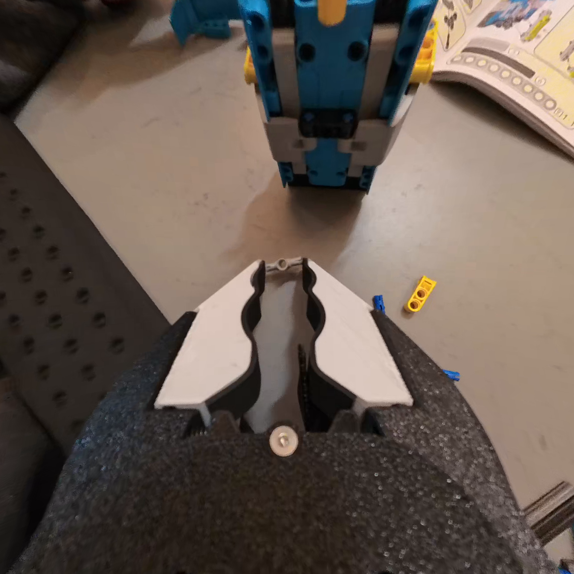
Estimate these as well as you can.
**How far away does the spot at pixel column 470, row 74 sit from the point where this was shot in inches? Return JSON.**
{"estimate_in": 6.1}

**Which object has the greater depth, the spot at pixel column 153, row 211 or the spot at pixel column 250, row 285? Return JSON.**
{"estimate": "spot at pixel column 153, row 211"}

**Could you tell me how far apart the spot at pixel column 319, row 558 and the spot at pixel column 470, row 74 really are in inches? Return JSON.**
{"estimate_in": 9.6}

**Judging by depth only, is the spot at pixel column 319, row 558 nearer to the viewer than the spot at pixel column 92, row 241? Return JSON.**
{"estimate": true}

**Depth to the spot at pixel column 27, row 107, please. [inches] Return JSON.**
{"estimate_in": 8.8}

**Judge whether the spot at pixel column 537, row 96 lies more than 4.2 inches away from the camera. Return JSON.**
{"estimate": true}

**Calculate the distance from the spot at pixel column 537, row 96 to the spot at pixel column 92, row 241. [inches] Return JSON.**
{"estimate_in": 12.2}

